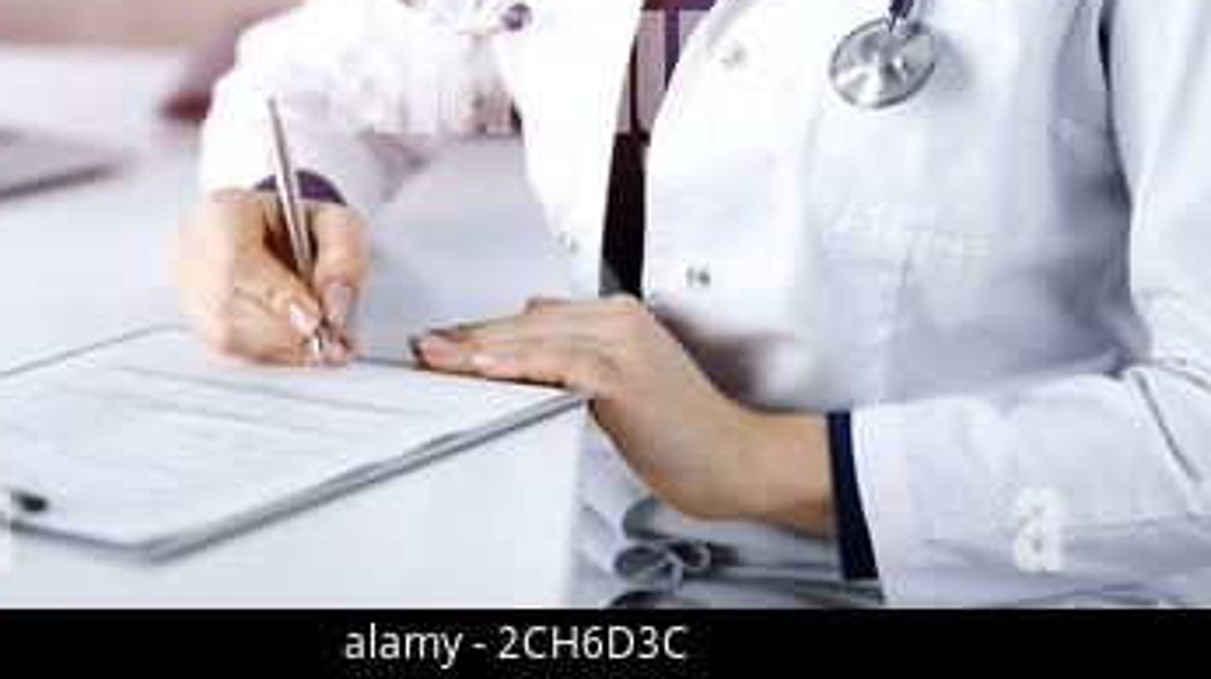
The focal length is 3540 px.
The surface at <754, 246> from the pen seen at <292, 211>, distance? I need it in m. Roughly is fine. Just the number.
0.2

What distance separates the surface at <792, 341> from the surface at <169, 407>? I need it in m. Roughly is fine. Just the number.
0.3

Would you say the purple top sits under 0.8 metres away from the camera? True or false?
false

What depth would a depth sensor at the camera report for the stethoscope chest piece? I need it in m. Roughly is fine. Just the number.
1.6

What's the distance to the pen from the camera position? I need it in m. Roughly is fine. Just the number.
1.6

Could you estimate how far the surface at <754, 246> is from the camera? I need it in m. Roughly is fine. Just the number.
1.6

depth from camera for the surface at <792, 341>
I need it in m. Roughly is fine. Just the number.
1.6

